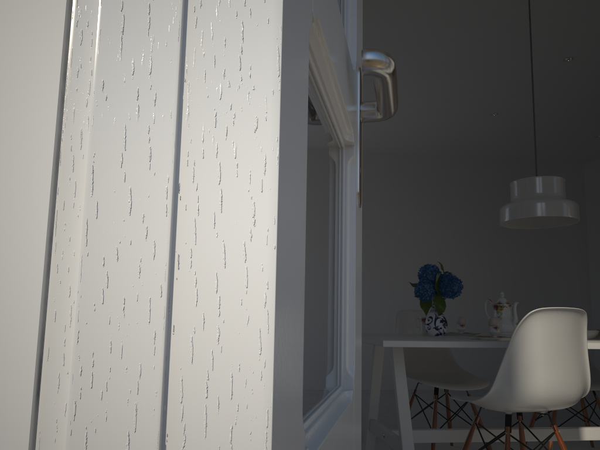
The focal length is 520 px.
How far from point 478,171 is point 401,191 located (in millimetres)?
961

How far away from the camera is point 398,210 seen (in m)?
5.71

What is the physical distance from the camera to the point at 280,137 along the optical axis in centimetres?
30

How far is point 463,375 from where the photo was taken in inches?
118

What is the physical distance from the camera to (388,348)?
5.50 metres

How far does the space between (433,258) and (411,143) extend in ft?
4.20

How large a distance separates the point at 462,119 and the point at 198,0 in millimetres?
4968

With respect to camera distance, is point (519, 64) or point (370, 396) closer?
point (370, 396)

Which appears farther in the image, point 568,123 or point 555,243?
point 555,243

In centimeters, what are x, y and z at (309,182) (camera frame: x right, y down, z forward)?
(10, -68, 561)

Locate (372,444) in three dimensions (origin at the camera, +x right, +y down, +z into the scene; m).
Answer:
(0.38, 1.04, 2.70)

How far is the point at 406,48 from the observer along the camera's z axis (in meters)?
3.54

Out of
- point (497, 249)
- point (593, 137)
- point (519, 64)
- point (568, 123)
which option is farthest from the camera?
point (497, 249)

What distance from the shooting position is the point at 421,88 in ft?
13.6

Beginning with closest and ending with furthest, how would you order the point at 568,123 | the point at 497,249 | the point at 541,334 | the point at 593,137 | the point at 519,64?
1. the point at 541,334
2. the point at 519,64
3. the point at 568,123
4. the point at 593,137
5. the point at 497,249

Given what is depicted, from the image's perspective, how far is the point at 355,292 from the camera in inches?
28.0

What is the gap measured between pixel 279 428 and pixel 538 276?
618 centimetres

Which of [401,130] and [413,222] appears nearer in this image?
[401,130]

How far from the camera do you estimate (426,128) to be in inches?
198

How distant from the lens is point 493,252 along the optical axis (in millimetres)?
5811

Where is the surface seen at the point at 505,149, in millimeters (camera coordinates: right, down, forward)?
(2216, -1038, 5602)

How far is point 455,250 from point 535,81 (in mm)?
2202

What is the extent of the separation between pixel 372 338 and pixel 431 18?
2095mm
